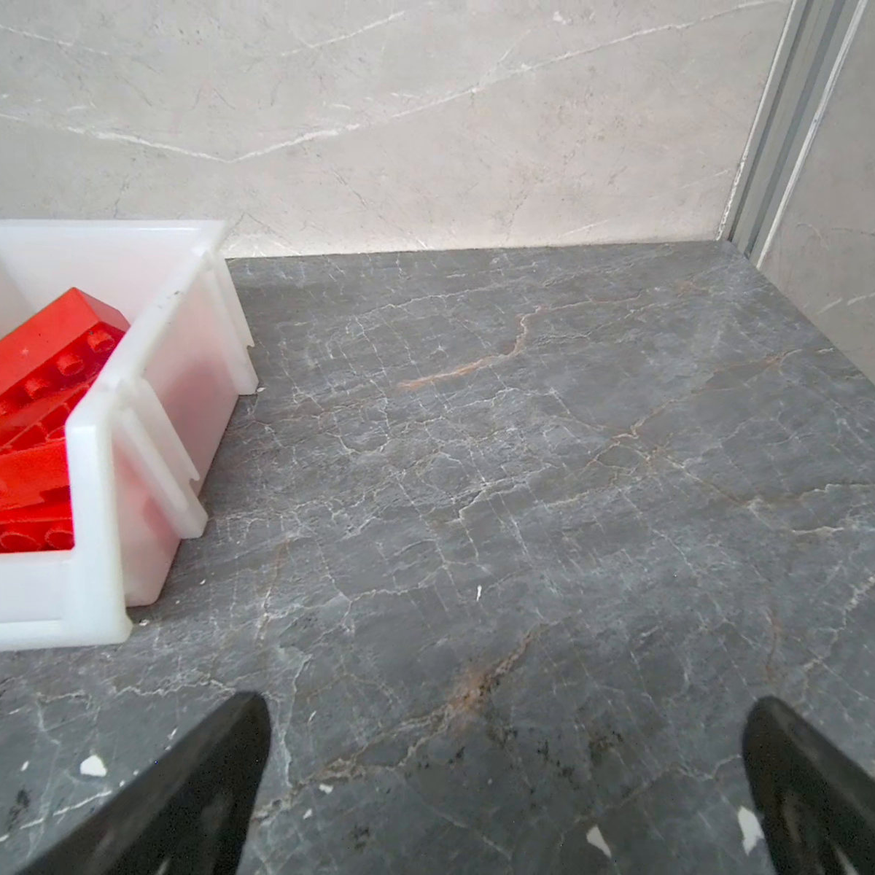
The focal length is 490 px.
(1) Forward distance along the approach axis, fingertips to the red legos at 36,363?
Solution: roughly 14.4 cm
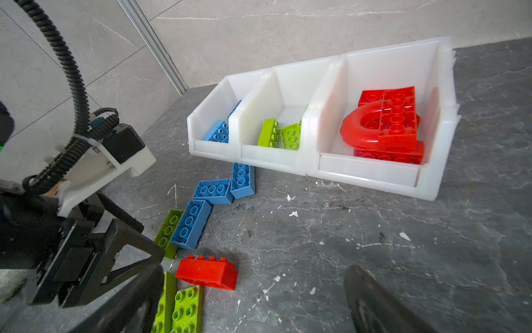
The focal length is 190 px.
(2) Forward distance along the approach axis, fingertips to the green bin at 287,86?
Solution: roughly 31.9 cm
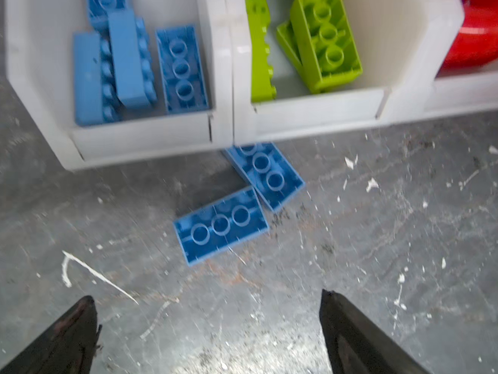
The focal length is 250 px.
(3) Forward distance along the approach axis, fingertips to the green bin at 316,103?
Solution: roughly 11.0 cm
